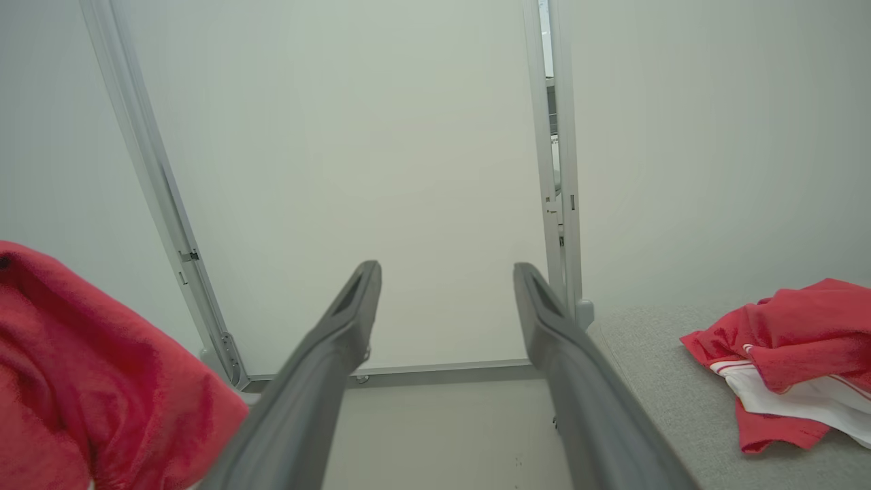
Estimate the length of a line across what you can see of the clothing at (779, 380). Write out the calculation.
Actual size ≈ 12.4 cm
Edge pixels: (774, 295), (784, 440)
Size in pixels = √((784 − 774)² + (440 − 295)²) = 145 px
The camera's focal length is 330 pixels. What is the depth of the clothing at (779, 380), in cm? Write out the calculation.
Distance from the camera = focal length × actual size ÷ size in pixels = 330 × 12.4 ÷ 145 = 28.2 cm
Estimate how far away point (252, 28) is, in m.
0.77
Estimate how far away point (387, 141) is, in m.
0.79
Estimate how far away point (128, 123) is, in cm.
76.4
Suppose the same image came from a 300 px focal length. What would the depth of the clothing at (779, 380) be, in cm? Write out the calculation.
Distance from the camera = focal length × actual size ÷ size in pixels = 300 × 12.4 ÷ 145 = 25.7 cm
